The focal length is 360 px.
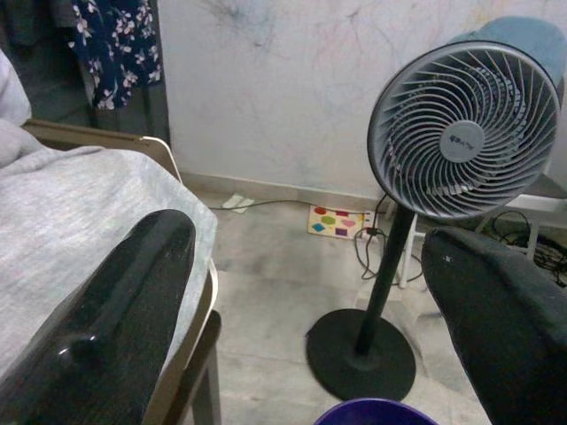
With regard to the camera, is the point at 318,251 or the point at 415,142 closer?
the point at 415,142

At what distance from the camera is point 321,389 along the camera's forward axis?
2.813 feet

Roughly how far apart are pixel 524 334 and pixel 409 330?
3.405 ft

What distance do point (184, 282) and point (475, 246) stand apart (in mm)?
73

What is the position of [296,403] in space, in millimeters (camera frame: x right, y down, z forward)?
(20, 441, 828)

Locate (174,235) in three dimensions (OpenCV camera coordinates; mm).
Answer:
(-26, 6, 85)

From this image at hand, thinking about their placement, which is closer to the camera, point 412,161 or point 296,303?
point 412,161

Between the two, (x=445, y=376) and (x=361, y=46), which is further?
(x=361, y=46)

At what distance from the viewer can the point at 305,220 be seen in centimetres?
135.9

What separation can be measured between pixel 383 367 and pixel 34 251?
87.6cm

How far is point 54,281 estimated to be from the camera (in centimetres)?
18.9

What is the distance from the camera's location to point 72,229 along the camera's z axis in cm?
20.4

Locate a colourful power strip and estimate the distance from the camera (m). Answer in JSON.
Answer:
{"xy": [337, 221], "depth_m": 1.376}

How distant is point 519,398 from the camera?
0.07 meters

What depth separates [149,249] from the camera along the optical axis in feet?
0.24

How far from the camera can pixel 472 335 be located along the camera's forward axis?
79 mm

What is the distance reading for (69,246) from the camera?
19.8 cm

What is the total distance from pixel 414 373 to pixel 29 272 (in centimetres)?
91.3
